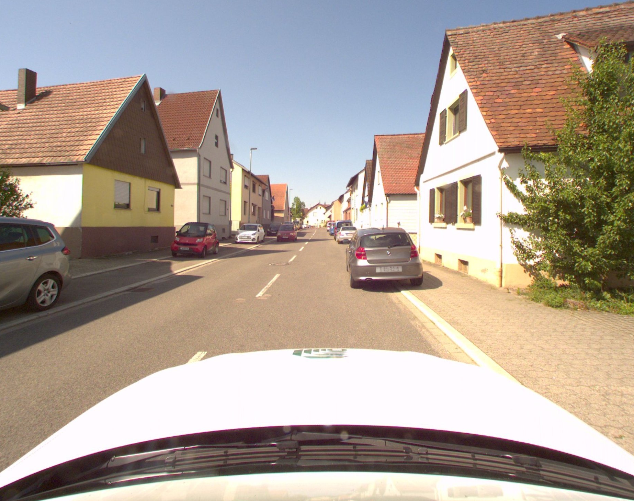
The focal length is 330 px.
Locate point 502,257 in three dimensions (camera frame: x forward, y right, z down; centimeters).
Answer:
(772, 427, 13)

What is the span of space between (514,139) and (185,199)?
20.7 metres

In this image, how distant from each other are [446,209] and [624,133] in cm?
580

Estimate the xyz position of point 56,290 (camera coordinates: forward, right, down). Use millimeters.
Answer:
(6261, -4852, 715)

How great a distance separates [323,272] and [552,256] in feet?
19.7

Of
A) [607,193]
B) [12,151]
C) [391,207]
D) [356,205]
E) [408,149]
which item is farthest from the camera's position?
[356,205]

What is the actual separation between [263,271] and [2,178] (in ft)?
23.6

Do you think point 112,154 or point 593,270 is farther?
point 112,154

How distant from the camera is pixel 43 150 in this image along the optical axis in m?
12.8

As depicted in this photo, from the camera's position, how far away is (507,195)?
7516 millimetres

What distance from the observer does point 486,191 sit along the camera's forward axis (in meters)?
8.47

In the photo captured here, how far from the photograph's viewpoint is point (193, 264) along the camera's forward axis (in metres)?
12.7

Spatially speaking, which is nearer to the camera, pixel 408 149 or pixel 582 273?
pixel 582 273

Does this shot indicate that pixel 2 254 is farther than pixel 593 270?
No

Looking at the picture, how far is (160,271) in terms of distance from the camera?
1069 centimetres

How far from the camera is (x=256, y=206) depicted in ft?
143

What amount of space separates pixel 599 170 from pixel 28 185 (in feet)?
58.2

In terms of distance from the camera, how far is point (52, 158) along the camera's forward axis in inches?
488

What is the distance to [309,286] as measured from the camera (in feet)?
27.5

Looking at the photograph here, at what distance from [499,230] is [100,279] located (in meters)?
10.3

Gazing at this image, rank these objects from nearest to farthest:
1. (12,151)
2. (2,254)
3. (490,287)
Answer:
(2,254) → (490,287) → (12,151)

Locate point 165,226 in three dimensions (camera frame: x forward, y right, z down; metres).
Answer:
(18.48, -8.46, -1.38)

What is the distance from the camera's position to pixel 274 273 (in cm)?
1053
